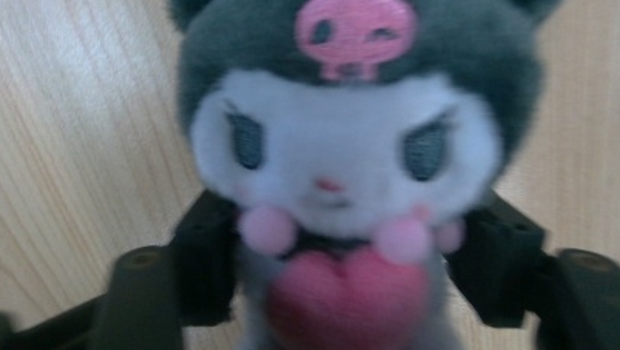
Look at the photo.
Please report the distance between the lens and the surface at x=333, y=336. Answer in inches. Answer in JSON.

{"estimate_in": 2.6}

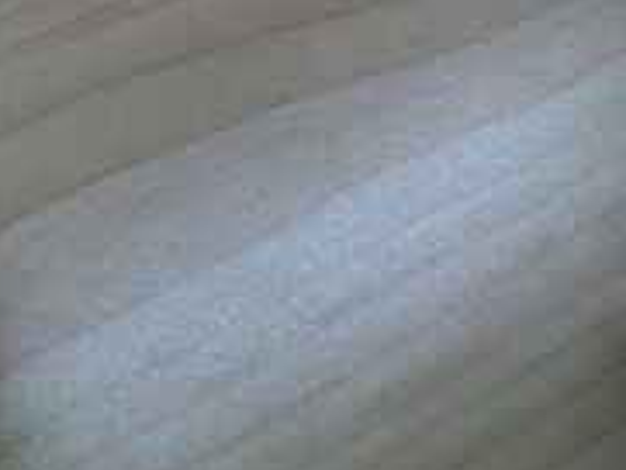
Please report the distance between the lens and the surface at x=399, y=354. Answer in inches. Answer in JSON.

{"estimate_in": 5.1}

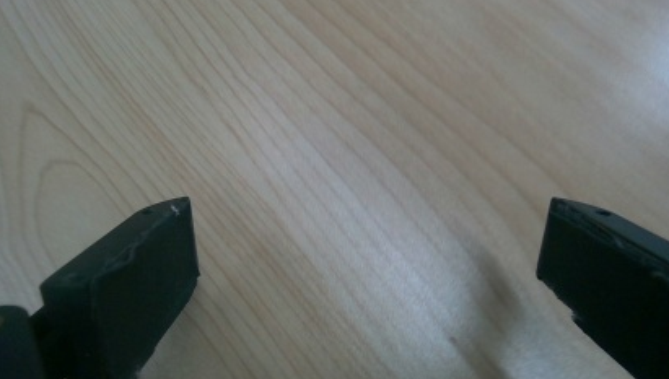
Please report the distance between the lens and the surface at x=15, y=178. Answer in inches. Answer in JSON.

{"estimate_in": 4.8}

